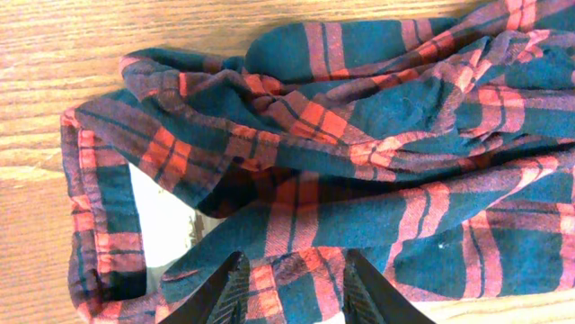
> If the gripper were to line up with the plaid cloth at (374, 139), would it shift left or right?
Right, no doubt.
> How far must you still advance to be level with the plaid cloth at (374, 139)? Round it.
10 cm forward.
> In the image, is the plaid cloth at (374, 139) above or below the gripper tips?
In the image, the plaid cloth at (374, 139) is above the gripper tips.
